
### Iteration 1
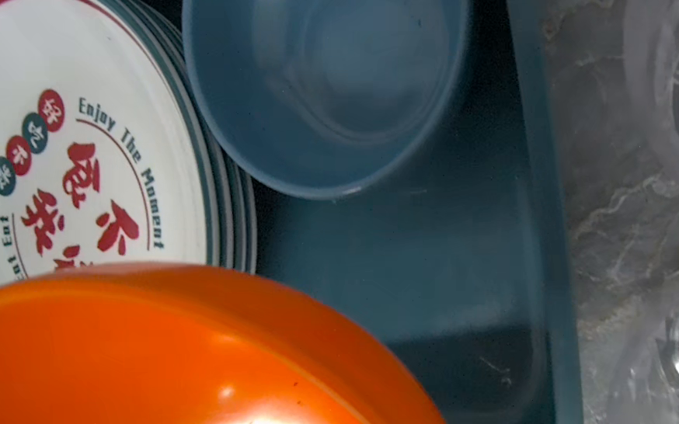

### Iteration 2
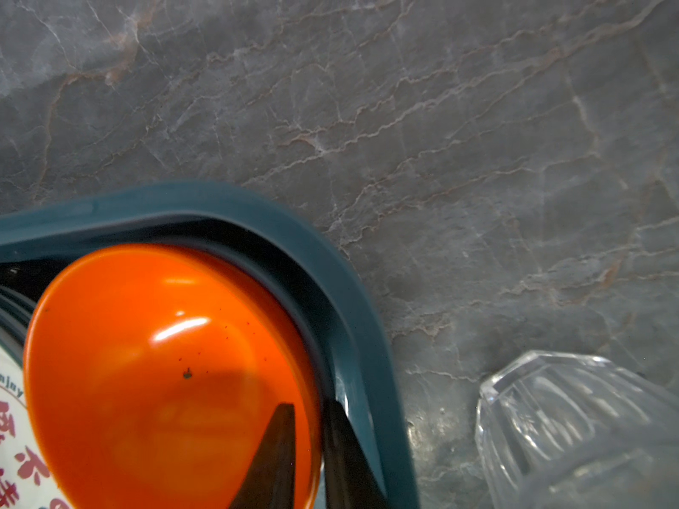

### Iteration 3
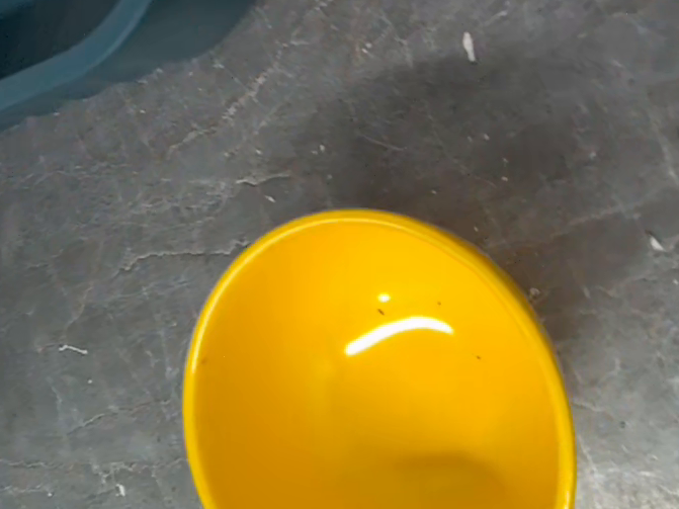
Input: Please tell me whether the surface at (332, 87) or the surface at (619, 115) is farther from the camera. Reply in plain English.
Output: My answer is the surface at (332, 87).
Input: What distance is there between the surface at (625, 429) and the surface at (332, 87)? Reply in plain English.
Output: They're about 143mm apart.
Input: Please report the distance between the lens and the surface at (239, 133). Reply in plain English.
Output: Roughly 256mm.
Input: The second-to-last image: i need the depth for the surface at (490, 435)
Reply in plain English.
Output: Roughly 143mm from the viewpoint.
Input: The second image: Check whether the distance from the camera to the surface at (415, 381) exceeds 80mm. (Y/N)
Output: Y.
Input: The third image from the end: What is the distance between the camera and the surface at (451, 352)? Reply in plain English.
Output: Looks like 220mm.
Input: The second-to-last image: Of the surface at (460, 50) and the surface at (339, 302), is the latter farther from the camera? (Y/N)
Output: N.
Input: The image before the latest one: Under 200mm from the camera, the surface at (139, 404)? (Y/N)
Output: Y.
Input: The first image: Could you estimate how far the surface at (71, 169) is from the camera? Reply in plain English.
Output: 296mm from the camera.
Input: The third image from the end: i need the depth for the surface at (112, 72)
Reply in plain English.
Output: Estimated at 268mm.
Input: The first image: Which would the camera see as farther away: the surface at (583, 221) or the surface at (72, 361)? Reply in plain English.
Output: The surface at (583, 221) is deeper.
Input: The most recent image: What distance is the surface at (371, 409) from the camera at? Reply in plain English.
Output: Close to 223mm.
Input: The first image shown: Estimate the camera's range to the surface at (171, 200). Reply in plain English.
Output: Looks like 259mm.
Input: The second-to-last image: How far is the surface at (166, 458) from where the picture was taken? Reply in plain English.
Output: Somewhere near 112mm.
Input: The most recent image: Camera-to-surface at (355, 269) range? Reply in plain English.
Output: It's 203mm away.
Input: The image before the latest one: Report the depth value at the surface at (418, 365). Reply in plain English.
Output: 142mm.
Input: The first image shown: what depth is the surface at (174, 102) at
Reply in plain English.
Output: Close to 230mm.
